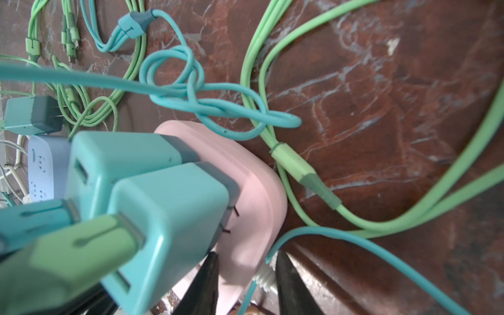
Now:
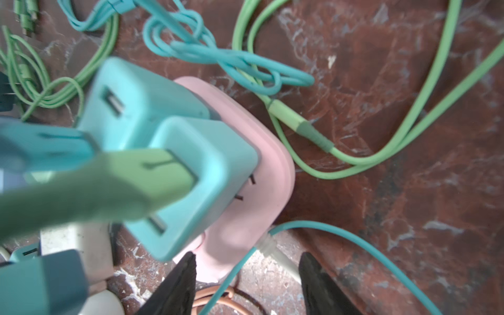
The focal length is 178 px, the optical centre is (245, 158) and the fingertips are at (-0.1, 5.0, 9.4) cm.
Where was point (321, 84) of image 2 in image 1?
[379, 76]
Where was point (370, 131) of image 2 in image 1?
[457, 132]
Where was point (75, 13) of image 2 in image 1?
[101, 36]
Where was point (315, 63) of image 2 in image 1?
[370, 51]
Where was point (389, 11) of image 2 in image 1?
out of view
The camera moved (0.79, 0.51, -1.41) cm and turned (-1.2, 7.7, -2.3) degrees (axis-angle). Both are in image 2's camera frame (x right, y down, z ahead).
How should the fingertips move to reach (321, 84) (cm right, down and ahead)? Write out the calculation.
Same point in image 1: (379, 76)
Lens distortion: small
Corrected for the turn = (379, 76) rotated by (1.2, -7.7, 2.3) degrees = (349, 83)
Parallax in x = 349 - 321 = 28 px
Pixels from centre = 349 - 245 = 104 px
Depth = (focal length * move right - pixels from centre * move ahead) / parallax = (178 * 0.79 - 104 * (-1.41)) / 28 = (140.62 - (-146.64)) / 28 = 287.26 / 28 = 10.3 cm
Right of the camera: about 4.4 cm
Down from the camera: about -4.0 cm
From the fingertips = (right, down, depth) - fingertips = (4.4, -4.0, 10.3) - (-0.1, 5.0, 9.4) = (4.5, -9.0, 0.9) cm
Is that point where the fingertips would close? no
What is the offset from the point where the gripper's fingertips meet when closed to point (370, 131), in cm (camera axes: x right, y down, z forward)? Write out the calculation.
Same point in image 1: (457, 132)
Lens distortion: small
Corrected for the turn = (457, 132) rotated by (1.2, -7.7, 2.3) degrees = (408, 139)
Parallax in x = 408 - 370 = 38 px
Pixels from centre = 408 - 245 = 163 px
Depth = (focal length * move right - pixels from centre * move ahead) / parallax = (178 * 0.79 - 163 * (-1.41)) / 38 = (140.62 - (-229.83)) / 38 = 370.45 / 38 = 9.7 cm
Right of the camera = (x - centre x) * depth / focal length = (370 - 245) * 9.7 / 178 = 6.8 cm
Down from the camera = (y - centre y) * depth / focal length = (131 - 158) * 9.7 / 178 = -1.5 cm
From the fingertips = (right, down, depth) - fingertips = (6.8, -1.5, 9.7) - (-0.1, 5.0, 9.4) = (6.9, -6.5, 0.3) cm
Is that point where the fingertips would close? no
